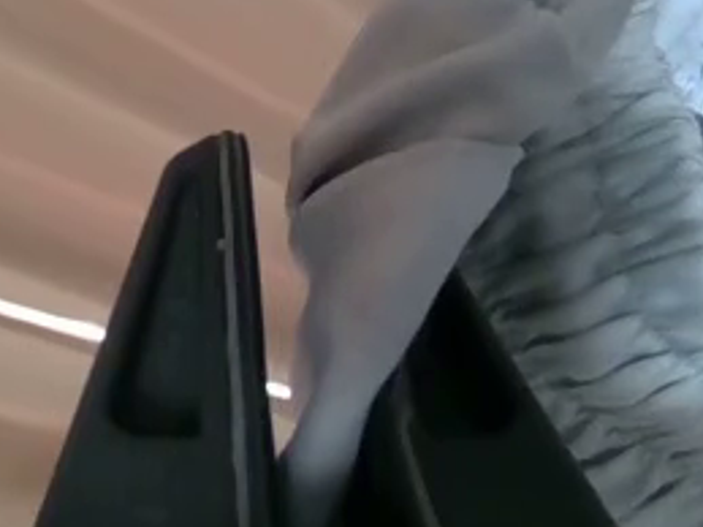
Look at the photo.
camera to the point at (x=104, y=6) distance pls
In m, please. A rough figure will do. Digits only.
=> 0.77
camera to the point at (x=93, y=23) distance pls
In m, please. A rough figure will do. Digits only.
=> 0.77
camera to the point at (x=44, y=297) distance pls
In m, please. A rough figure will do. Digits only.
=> 0.82
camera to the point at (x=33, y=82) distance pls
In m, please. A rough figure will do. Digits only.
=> 0.75
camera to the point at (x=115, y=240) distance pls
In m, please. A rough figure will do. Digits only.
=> 0.87
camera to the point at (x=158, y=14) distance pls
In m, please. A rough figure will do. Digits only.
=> 0.82
